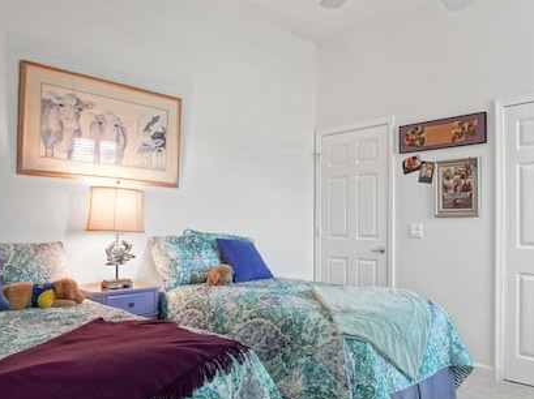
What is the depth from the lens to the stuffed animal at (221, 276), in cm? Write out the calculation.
Opposite edges: (207, 274), (233, 274)
Real size across the view ≈ 18.2 cm
Size in the image = 233 − 207 = 26 px
Focal length ≈ 460 px
Depth = focal length × real size / size in the image = 460 × 18.2 / 26 = 322.0 cm
